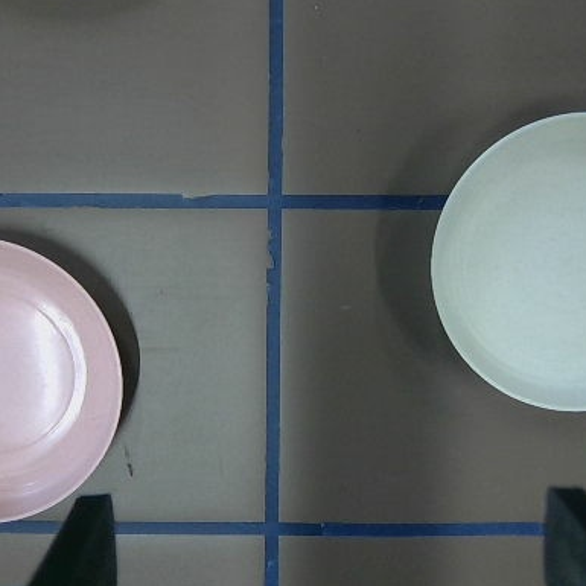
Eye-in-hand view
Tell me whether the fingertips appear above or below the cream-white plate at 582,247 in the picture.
Below.
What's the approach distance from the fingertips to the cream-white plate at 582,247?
33.7 cm.
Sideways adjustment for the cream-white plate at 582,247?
Right: 20.2 cm.
